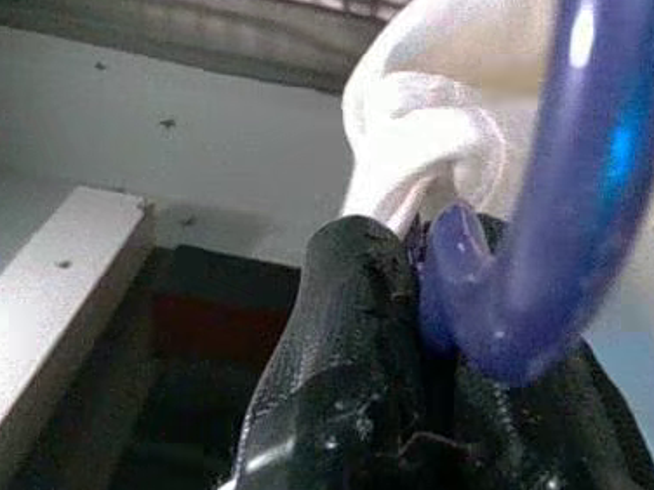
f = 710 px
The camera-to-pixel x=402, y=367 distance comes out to 0.065 meters.
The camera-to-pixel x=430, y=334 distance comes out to 0.070 meters.
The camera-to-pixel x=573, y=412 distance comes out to 0.060 meters.
